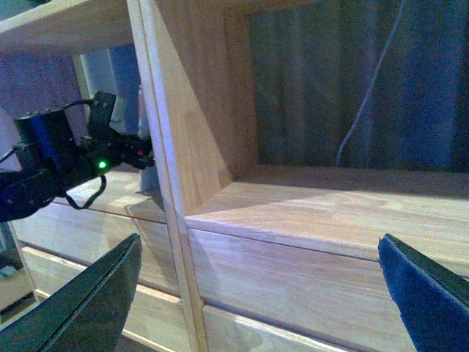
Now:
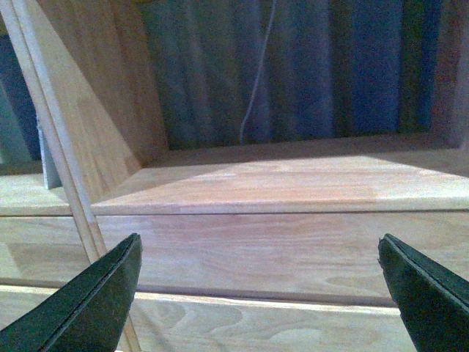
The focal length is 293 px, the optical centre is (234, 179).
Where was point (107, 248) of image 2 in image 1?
[194, 260]
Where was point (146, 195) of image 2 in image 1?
[238, 215]
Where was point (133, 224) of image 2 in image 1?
[223, 243]
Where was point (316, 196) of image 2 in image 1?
[442, 251]
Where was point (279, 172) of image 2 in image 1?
[388, 209]
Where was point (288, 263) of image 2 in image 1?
[392, 320]
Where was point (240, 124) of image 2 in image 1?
[337, 143]
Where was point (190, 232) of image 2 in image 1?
[281, 263]
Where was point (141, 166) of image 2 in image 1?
[232, 180]
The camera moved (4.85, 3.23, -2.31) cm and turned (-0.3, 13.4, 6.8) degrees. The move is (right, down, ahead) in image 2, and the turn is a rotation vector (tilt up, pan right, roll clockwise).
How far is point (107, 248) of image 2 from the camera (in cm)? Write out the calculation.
Match in image 1: (194, 260)
Lens distortion: small
With the camera's turn undone = (194, 260) rotated by (0.3, -13.4, -6.8) degrees = (132, 272)
Disparity in x = 132 - 107 = 25 px
Pixels from centre = 132 - 234 = -102 px
Depth = (focal length * move right - pixels from centre * move ahead) / disparity = (293 * 4.85 - (-102) * (-2.31)) / 25 = (1421.05 - 235.62) / 25 = 1185.43 / 25 = 47.4 cm
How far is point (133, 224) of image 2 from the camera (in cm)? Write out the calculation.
Match in image 1: (223, 243)
Lens distortion: small
With the camera's turn undone = (223, 243) rotated by (0.3, -13.4, -6.8) degrees = (161, 249)
Disparity in x = 161 - 133 = 28 px
Pixels from centre = 161 - 234 = -73 px
Depth = (focal length * move right - pixels from centre * move ahead) / disparity = (293 * 4.85 - (-73) * (-2.31)) / 28 = (1421.05 - 168.63) / 28 = 1252.42 / 28 = 44.7 cm
